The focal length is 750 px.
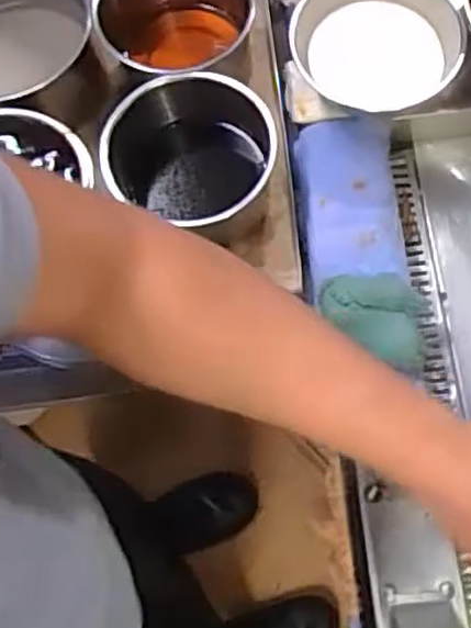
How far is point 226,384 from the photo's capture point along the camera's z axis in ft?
1.42

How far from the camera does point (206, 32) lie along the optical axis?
0.83 meters

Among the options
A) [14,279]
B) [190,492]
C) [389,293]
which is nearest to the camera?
[14,279]

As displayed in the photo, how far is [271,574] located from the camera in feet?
4.54

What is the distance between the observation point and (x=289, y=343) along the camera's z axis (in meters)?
0.43

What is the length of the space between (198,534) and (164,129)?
86.8 centimetres

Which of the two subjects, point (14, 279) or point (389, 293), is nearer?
point (14, 279)

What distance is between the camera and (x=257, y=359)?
1.393 feet

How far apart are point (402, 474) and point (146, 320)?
0.17 metres

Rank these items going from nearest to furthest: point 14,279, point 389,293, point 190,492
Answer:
point 14,279, point 389,293, point 190,492

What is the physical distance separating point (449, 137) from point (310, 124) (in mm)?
172

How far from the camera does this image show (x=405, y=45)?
69.0 centimetres

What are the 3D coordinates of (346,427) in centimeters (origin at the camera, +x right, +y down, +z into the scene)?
(6.4, 6.3, 43.1)

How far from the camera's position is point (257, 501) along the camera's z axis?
1.40 meters

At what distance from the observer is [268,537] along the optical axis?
139.1 centimetres

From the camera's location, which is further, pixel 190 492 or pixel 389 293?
pixel 190 492

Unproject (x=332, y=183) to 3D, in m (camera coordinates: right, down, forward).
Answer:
(0.098, -0.134, 0.747)

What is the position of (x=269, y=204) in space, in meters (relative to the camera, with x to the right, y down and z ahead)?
(0.036, -0.115, 0.771)

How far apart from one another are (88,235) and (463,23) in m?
0.48

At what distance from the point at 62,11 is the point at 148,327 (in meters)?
0.54

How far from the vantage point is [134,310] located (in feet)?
1.35

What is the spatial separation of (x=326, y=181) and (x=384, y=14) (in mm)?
182
